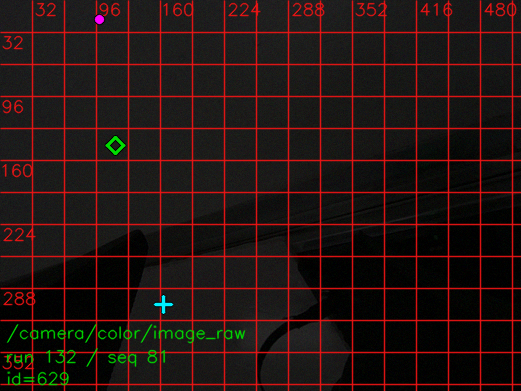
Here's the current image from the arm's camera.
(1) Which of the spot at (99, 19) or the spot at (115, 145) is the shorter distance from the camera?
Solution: the spot at (99, 19)
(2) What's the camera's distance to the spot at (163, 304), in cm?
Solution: 37 centimeters
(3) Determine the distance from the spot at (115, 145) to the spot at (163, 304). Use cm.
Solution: 18 centimeters
